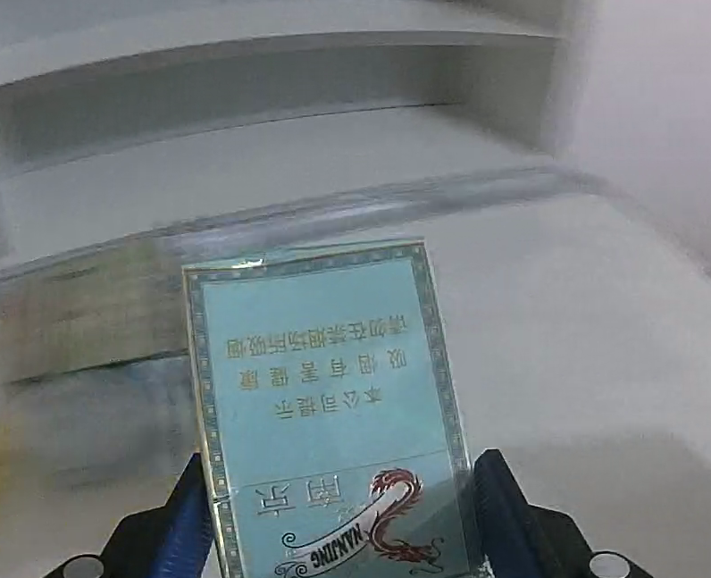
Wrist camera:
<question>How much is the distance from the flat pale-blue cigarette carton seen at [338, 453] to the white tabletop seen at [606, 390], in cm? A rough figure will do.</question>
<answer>About 22 cm, straight-line.</answer>
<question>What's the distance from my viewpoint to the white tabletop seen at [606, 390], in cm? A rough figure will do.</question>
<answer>Estimated at 27 cm.</answer>
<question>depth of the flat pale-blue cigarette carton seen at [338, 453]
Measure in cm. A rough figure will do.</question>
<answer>About 10 cm from the camera.</answer>
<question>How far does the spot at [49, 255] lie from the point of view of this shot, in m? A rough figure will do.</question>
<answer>About 0.33 m from the camera.</answer>
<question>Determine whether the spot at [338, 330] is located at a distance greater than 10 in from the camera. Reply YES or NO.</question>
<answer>NO</answer>
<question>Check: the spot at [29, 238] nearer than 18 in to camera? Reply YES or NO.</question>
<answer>YES</answer>
